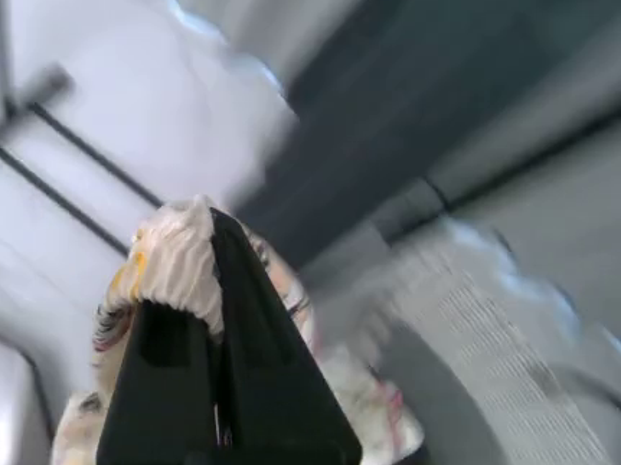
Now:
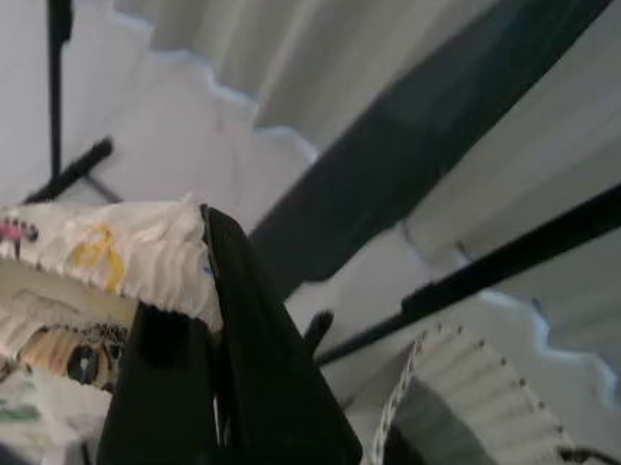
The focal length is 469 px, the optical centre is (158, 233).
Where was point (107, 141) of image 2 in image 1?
[61, 74]
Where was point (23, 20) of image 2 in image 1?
out of view
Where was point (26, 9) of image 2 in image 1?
out of view
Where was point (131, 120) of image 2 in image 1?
[93, 53]
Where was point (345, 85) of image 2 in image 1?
[324, 13]
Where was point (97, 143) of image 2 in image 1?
[49, 73]
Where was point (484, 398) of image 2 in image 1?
[469, 336]
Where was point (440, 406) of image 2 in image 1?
[421, 347]
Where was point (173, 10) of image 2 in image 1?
out of view
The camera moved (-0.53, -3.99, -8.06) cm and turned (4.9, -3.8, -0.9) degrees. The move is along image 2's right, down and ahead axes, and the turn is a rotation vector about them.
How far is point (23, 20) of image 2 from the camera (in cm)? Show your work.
In image 1: out of view, so can't triangulate
Estimated depth ≈ 144.7 cm
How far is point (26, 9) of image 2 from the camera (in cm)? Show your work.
In image 1: out of view, so can't triangulate
Estimated depth ≈ 147.4 cm
